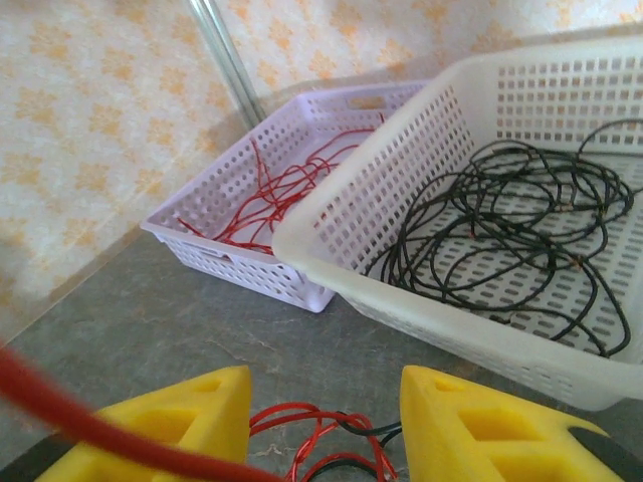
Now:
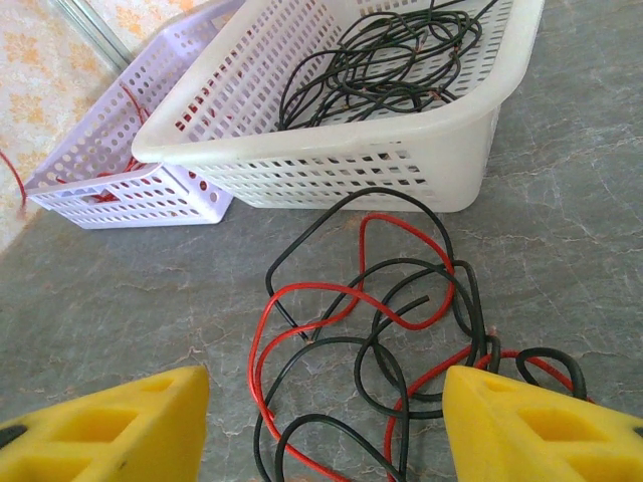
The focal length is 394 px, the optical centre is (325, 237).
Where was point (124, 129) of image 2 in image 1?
[241, 178]
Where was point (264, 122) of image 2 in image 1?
[387, 227]
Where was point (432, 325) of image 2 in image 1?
out of view
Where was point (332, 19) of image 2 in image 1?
[468, 133]
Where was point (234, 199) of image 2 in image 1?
[337, 291]
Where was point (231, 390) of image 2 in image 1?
out of view
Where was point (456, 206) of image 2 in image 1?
[589, 407]
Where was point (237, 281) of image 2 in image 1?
[330, 388]
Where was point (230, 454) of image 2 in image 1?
out of view
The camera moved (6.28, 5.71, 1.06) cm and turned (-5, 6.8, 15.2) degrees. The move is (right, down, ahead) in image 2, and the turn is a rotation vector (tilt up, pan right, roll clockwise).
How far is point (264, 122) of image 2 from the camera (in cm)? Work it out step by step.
Same point in image 1: (387, 227)
Lens distortion: small
Corrected for the turn = (387, 227) rotated by (5, -6.8, -15.2) degrees = (331, 183)
Parallax in x = 331 − 264 = 67 px
Pixels from centre = 331 − 325 = 6 px
Depth = (focal length × move right − pixels from centre × move ahead) ÷ parallax = (394 × 6.28 − 6 × 1.06) ÷ 67 = (2474.32 − 6.36) ÷ 67 = 2467.96 ÷ 67 = 36.8 cm
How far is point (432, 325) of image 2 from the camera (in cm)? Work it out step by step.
Same point in image 1: out of view, so can't triangulate
Estimated depth ≈ 21.6 cm
